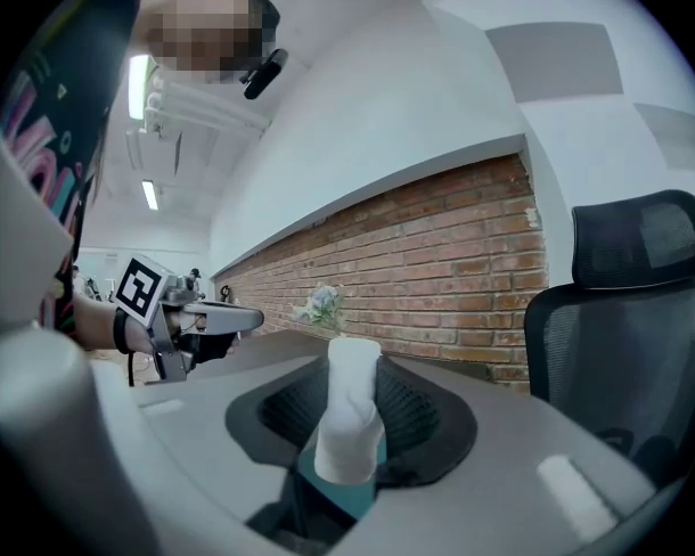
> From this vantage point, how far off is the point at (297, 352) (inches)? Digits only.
28.9
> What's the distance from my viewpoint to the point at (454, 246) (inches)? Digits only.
19.8
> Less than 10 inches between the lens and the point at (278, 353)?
no
